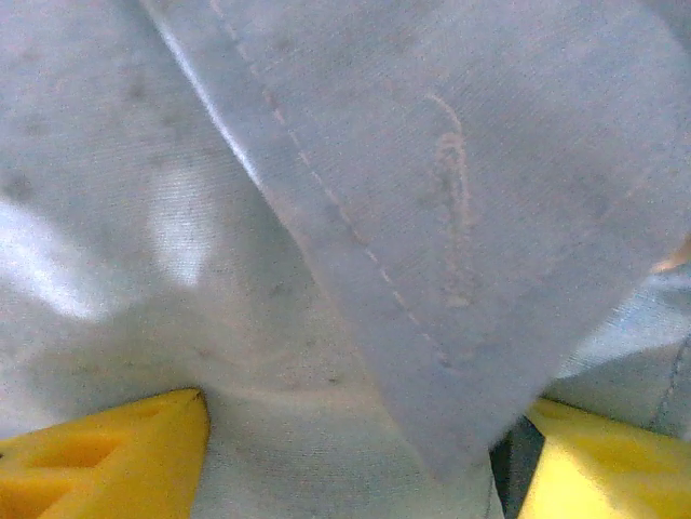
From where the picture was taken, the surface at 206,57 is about 0.07 metres away.
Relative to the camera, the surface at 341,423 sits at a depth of 0.09 metres.
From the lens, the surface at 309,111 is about 0.08 metres away.
